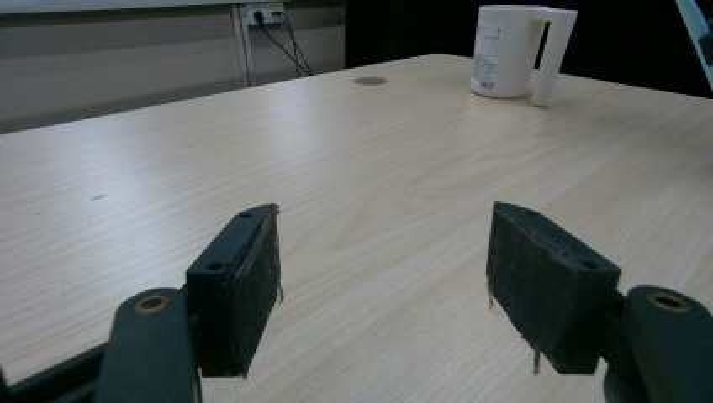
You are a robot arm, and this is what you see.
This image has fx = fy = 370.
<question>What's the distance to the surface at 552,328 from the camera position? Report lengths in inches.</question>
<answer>2.9 inches from the camera.</answer>
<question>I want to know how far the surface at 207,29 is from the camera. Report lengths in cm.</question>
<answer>Close to 130.7 centimetres.</answer>
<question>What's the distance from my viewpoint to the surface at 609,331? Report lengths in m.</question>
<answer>Roughly 0.065 metres.</answer>
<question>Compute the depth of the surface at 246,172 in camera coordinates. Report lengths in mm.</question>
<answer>313 millimetres.</answer>
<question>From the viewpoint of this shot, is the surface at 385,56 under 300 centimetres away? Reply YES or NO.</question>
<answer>YES</answer>
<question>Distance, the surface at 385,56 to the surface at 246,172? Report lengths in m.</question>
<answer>Looks like 1.312 metres.</answer>
